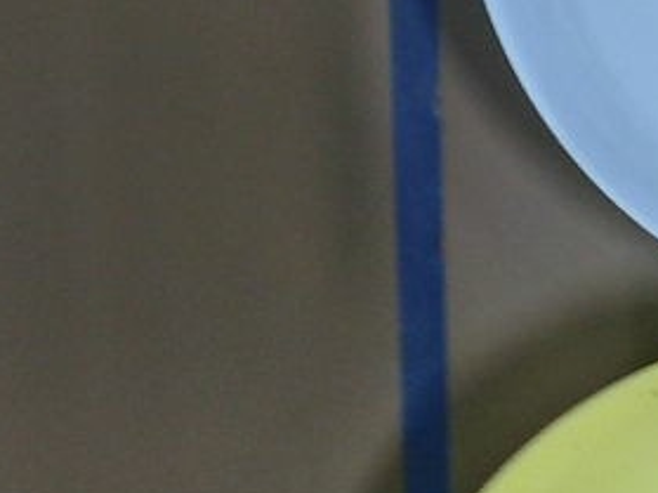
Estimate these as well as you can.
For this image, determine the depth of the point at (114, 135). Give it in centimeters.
23.4 centimeters
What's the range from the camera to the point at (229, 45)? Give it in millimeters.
227 millimeters
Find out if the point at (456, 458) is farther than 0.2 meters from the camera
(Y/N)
Y
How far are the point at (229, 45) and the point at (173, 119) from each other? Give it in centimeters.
1.9 centimeters
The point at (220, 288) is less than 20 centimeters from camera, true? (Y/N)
N
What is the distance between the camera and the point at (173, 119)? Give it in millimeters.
232 millimeters
